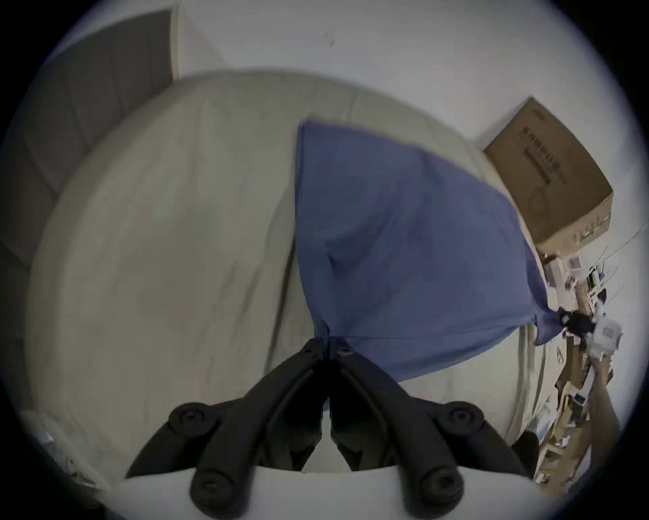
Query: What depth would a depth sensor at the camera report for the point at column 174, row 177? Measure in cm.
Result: Looks like 18.0 centimetres.
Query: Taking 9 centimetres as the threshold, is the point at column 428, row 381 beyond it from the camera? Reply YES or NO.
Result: YES
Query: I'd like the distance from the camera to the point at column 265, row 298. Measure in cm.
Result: 15.8 centimetres, roughly.
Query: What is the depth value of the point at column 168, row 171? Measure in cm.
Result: Its depth is about 18.1 centimetres.
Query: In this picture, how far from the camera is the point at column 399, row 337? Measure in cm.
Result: Estimated at 18.1 centimetres.
